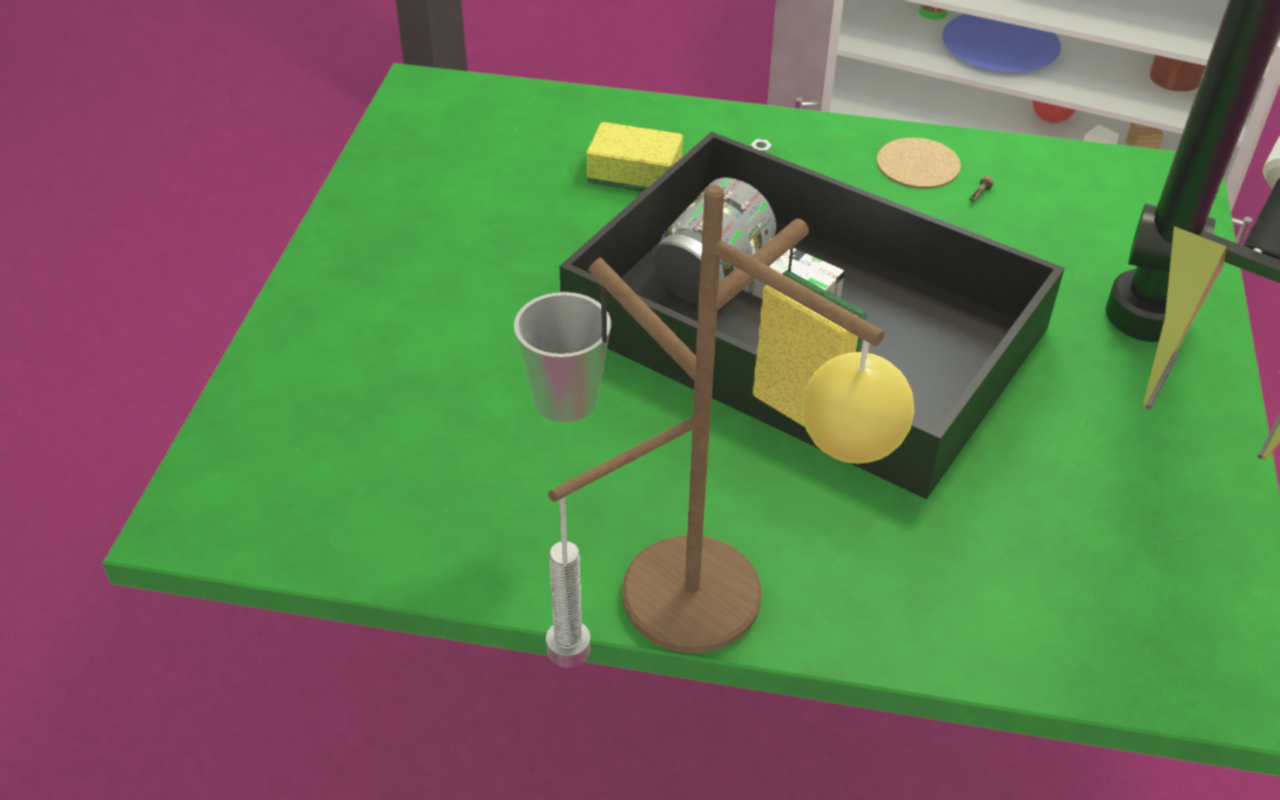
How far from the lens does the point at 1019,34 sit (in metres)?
2.586

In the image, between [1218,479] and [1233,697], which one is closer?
[1233,697]

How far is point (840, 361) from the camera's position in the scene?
0.840 metres

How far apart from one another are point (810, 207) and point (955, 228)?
0.155m

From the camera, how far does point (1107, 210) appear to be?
1.476m

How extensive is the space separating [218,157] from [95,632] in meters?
1.130

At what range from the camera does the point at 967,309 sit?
135.9 cm

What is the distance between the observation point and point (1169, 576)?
1.136 metres

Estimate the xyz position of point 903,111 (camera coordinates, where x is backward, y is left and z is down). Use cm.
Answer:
(-264.9, -49.2, -53.9)

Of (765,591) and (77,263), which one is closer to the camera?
(765,591)

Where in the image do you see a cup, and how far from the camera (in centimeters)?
[562, 375], 101.1 centimeters

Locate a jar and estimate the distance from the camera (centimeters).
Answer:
(738, 231), 132.5 centimeters

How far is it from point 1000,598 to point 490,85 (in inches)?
33.90

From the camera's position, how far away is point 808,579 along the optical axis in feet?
3.709

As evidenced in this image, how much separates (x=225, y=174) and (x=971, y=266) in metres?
1.805

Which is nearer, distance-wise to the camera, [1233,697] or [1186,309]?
[1186,309]

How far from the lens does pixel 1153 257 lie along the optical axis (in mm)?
1275

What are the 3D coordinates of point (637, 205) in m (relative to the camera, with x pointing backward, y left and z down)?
(-1.353, 0.002, -0.186)

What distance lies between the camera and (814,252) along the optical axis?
1.418 m
